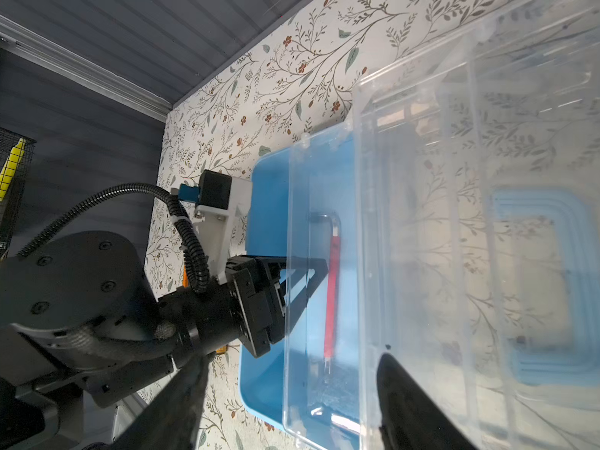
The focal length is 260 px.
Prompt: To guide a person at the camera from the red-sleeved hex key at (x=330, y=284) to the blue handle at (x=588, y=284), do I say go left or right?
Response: right

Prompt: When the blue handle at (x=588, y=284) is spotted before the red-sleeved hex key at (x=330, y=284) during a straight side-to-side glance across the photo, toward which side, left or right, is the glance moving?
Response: left

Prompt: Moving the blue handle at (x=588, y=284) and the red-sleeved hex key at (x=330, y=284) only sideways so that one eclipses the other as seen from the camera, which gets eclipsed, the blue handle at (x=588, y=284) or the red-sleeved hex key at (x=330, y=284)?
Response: the red-sleeved hex key

